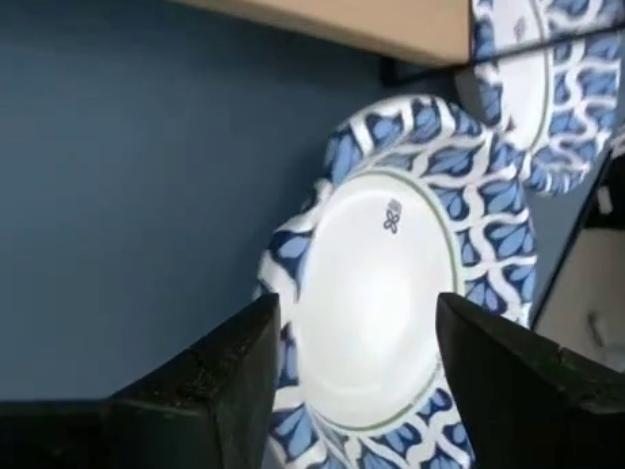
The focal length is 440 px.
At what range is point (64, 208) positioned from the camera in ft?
0.460

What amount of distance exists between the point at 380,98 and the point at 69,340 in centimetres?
18.0

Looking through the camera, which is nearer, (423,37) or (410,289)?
(423,37)

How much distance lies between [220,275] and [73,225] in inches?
2.24

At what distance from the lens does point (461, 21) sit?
0.679 feet

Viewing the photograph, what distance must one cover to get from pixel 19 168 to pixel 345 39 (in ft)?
0.402

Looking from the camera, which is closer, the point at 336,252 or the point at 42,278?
the point at 42,278

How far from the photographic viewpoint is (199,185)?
0.170 m

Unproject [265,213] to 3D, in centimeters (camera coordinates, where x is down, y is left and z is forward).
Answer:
(-0.9, 2.0, 19.0)

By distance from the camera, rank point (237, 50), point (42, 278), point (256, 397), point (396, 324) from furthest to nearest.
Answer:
point (396, 324) → point (237, 50) → point (42, 278) → point (256, 397)

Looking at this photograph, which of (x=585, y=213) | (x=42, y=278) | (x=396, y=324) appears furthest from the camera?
(x=585, y=213)

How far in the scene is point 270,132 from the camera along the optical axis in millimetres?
188

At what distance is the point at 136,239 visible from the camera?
0.511ft

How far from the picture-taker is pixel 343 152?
16.4 centimetres

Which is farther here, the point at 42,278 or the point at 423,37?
the point at 423,37

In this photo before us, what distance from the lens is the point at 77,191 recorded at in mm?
142

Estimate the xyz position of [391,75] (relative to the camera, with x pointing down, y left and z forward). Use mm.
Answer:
(-86, -42, 235)

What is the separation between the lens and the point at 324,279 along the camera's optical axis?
0.209 meters

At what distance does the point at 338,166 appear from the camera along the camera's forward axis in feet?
0.536

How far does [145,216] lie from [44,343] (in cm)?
5.2

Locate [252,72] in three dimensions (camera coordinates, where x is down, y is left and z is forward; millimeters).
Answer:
(-66, 24, 180)

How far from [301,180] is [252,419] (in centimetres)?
13.6
